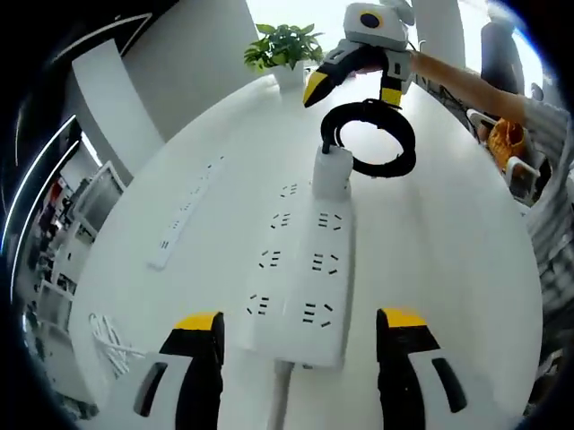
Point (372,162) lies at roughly 0.269 m from the camera.
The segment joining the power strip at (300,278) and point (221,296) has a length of 0.107 m.
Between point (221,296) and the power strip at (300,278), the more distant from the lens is point (221,296).
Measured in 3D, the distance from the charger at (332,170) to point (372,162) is 0.130 m.
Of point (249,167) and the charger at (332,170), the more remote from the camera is point (249,167).
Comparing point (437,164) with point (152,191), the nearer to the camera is point (437,164).
